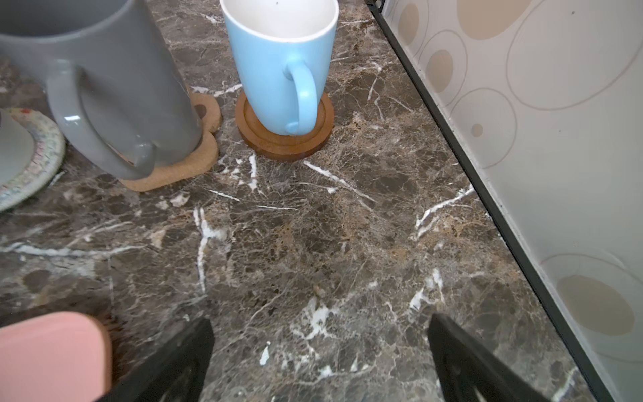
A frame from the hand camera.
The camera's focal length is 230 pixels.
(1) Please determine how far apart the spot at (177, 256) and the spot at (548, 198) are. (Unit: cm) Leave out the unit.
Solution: 39.0
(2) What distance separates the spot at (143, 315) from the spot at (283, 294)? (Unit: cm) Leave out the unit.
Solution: 10.6
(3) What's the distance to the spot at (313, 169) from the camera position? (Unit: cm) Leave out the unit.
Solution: 24.0
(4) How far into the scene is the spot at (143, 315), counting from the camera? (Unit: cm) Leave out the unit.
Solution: 17.3
